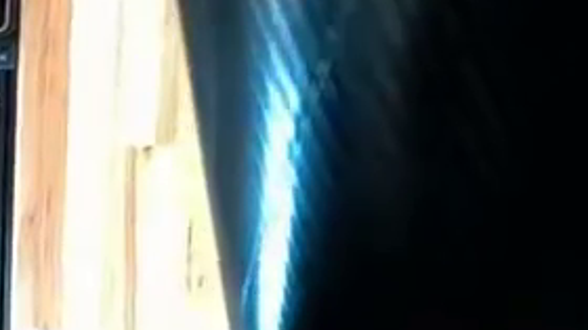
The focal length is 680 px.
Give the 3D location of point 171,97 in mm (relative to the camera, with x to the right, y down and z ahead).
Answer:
(-65, -35, 374)

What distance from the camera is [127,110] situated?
39.1 cm

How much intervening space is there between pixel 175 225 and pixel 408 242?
0.322 m

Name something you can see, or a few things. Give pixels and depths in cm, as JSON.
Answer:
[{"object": "cylinder", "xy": [467, 173], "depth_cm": 4.5}]

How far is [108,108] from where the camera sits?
39.8 centimetres

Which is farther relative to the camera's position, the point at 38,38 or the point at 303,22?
the point at 38,38

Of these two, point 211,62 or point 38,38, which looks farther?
point 38,38

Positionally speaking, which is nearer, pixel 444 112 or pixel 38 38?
pixel 444 112

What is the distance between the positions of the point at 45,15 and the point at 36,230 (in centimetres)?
13.1

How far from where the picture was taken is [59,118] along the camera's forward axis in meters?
0.417

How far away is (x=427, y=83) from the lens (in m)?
0.043

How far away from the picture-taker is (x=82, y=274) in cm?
38.9

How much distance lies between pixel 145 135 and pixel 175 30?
5.8 centimetres

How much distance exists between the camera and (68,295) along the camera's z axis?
39.2 cm

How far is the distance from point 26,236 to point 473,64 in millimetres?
415

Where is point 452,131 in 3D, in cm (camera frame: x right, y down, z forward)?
(1.0, -0.2, 4.4)

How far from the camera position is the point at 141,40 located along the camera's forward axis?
392mm

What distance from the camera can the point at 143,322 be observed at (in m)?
0.362
